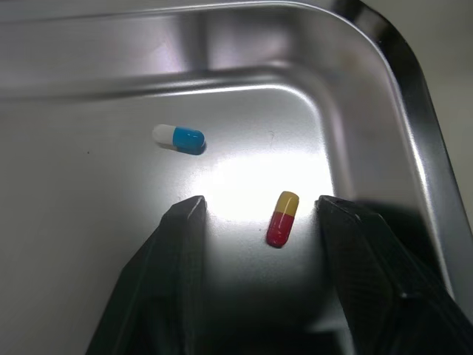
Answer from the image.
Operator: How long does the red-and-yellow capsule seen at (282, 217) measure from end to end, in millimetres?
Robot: Around 20 millimetres long.
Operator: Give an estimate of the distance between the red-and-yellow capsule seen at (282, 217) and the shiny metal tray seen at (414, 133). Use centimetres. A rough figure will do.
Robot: Estimated: 5 centimetres.
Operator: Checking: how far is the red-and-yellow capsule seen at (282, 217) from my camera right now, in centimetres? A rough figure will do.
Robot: Depth: 10 centimetres.
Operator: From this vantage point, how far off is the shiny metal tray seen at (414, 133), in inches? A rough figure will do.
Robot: Depth: 3 inches.
